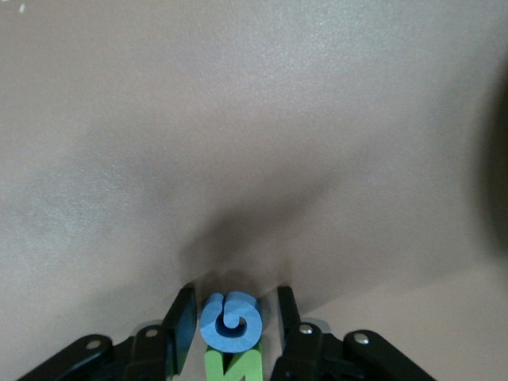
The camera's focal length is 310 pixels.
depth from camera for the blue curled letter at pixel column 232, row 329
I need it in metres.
The blue curled letter at pixel column 232, row 329 sits about 0.153 metres away.

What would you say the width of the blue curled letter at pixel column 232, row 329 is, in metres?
0.029 metres wide.

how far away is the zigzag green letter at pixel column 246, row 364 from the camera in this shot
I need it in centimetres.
15.6 centimetres, roughly.

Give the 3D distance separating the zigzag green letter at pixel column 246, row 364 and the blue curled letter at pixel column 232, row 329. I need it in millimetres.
Close to 21 millimetres.

